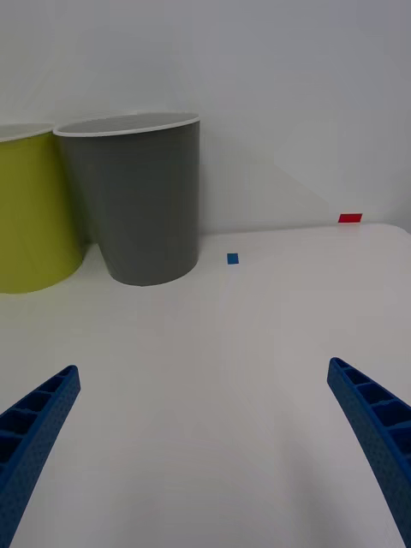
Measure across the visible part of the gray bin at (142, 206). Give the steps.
Physical size ~ 27.9 cm
Edge pixels: (126, 116), (126, 283)
Size in pixels = 283 - 116 = 167 px
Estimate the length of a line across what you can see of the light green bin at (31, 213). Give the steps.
Physical size ~ 27.3 cm
Edge pixels: (43, 124), (43, 288)
Size in pixels = 288 - 124 = 164 px
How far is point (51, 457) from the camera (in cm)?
29.9
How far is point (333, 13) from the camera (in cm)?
48.2
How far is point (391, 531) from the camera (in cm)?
23.6
